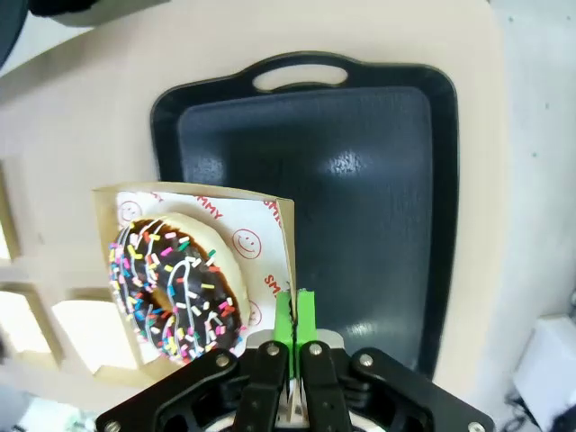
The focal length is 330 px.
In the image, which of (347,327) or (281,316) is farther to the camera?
(347,327)

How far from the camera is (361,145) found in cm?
30.1

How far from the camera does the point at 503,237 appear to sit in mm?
328

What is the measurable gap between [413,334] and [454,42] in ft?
1.101

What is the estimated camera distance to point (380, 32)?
0.886 ft

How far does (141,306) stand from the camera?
0.510 ft

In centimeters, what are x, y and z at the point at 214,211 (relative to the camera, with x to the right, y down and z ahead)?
(-3.4, -0.6, 14.8)

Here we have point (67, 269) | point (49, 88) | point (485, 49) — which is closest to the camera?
point (485, 49)

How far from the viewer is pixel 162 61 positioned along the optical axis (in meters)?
0.287

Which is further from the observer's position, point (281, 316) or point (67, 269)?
point (67, 269)

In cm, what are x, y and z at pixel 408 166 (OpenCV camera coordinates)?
(11.7, -5.7, 30.5)

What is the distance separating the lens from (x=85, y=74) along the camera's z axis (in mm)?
290

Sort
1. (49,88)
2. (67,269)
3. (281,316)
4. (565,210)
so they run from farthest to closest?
(565,210)
(67,269)
(49,88)
(281,316)

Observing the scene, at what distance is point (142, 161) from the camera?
0.320 m

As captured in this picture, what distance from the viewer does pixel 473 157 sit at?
30.2 cm

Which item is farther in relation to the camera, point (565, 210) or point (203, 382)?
point (565, 210)

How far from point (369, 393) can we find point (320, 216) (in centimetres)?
24.0

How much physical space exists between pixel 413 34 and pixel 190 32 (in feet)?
0.725

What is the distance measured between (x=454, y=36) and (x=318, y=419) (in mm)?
347

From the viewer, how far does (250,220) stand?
0.144m

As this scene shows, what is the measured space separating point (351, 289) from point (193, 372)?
0.910ft

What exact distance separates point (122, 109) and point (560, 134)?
5.248ft

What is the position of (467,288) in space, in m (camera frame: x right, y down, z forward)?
(0.216, 0.079, 0.350)
